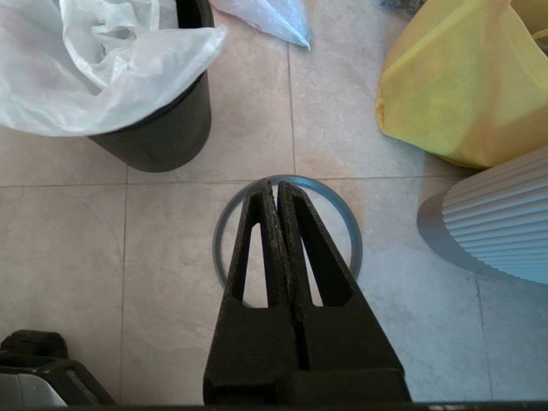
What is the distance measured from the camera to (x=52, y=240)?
2.035ft

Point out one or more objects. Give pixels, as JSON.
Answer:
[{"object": "ring", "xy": [338, 199]}]

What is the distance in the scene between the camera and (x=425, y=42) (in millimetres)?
554

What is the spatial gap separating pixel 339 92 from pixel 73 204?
21.01 inches

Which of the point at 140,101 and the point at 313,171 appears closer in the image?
the point at 140,101

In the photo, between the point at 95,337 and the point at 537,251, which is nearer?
the point at 537,251

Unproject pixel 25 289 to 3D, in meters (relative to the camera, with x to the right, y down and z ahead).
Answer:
(-0.437, 0.147, 0.601)

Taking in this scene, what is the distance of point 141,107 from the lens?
1.212ft

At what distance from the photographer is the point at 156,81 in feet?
1.19

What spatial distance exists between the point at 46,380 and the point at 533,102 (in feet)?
1.94

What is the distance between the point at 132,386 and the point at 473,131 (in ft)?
2.19

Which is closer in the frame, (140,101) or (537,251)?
(140,101)

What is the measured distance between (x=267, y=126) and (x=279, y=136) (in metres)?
0.03

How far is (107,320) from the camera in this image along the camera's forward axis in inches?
23.80

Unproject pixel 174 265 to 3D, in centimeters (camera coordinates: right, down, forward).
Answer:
(-17.6, 10.5, 63.0)

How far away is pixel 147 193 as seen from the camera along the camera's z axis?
0.65m

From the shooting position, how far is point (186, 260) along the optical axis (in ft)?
2.08

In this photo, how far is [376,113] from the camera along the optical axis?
0.68 metres
